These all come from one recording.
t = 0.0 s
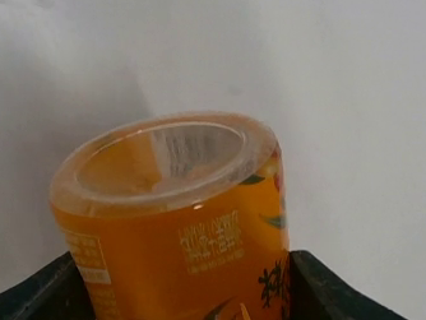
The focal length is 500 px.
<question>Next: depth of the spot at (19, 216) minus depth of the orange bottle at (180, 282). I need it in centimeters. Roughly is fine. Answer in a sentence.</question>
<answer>Relative to the orange bottle at (180, 282), the spot at (19, 216) is further back by 8 centimeters.</answer>
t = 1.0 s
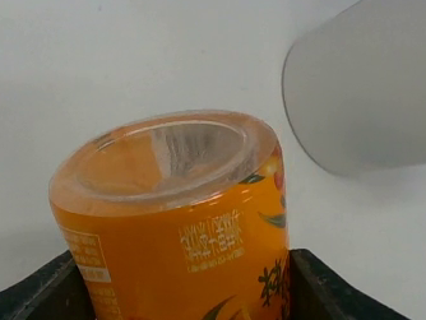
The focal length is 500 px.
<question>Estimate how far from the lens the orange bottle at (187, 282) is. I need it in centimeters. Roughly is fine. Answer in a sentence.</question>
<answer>The range from the camera to the orange bottle at (187, 282) is 11 centimeters.</answer>
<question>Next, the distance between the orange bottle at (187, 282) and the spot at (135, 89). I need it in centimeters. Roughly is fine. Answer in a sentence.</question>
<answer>distance from the orange bottle at (187, 282) to the spot at (135, 89) is roughly 30 centimeters</answer>
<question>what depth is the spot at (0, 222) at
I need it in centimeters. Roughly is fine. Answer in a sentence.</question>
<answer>The spot at (0, 222) is at a depth of 31 centimeters.</answer>
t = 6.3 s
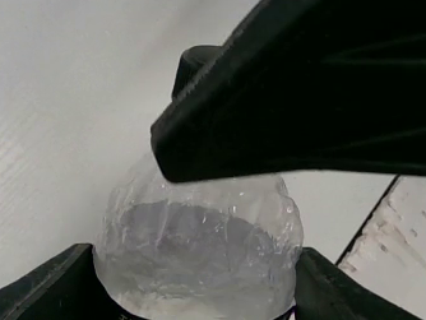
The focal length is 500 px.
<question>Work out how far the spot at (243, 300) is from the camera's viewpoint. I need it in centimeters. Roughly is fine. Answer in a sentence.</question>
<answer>The spot at (243, 300) appears at a camera distance of 12 centimeters.</answer>
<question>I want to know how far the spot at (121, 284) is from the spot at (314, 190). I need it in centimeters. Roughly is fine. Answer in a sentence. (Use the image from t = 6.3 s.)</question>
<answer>The spot at (314, 190) lies at a distance from the spot at (121, 284) of about 25 centimeters.</answer>
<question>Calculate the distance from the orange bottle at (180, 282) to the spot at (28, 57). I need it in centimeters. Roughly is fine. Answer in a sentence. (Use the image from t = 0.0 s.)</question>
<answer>From the orange bottle at (180, 282) to the spot at (28, 57) it is 11 centimeters.</answer>
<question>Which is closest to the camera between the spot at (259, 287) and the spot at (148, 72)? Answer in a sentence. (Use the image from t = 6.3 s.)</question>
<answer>The spot at (259, 287) and the spot at (148, 72) differ in depth, and the closer of them is the spot at (259, 287).</answer>
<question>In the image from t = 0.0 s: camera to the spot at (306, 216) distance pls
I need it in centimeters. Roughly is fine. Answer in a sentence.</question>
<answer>The camera sees the spot at (306, 216) at a depth of 27 centimeters.</answer>
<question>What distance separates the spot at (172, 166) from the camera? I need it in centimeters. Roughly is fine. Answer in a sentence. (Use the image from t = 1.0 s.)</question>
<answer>The camera sees the spot at (172, 166) at a depth of 14 centimeters.</answer>
